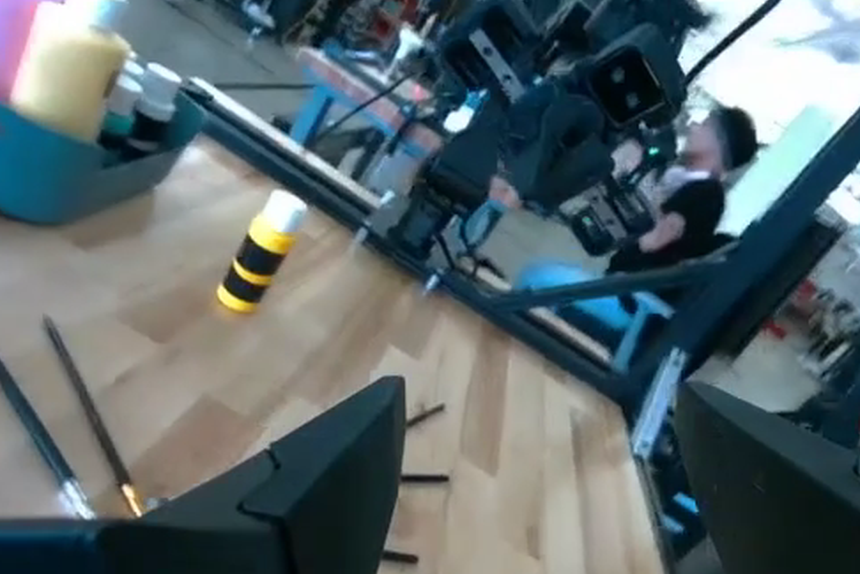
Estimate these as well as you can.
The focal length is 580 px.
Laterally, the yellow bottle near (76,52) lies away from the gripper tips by 26.7 cm left.
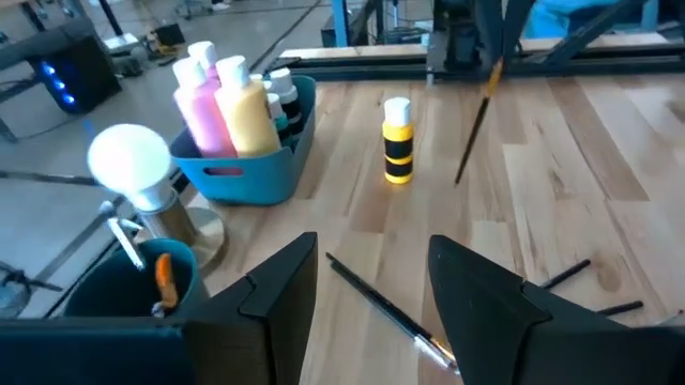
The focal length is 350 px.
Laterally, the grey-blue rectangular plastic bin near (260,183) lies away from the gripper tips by 10.5 cm left.
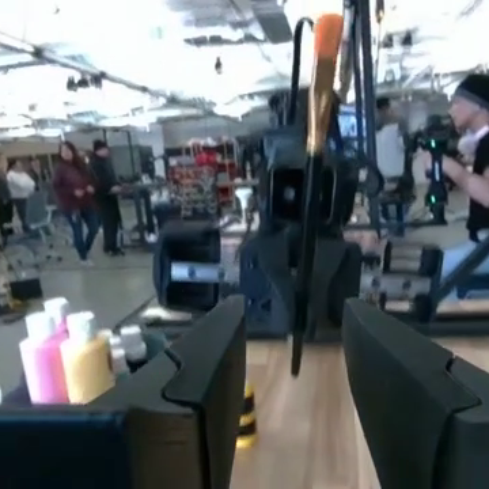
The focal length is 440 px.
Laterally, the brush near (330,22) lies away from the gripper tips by 1.7 cm right.
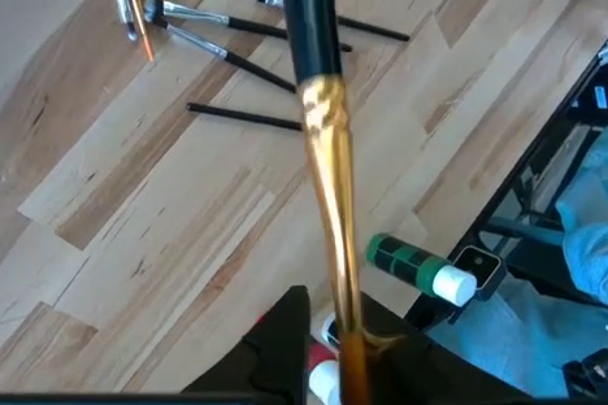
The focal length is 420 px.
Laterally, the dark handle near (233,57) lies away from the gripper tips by 4.5 cm left.
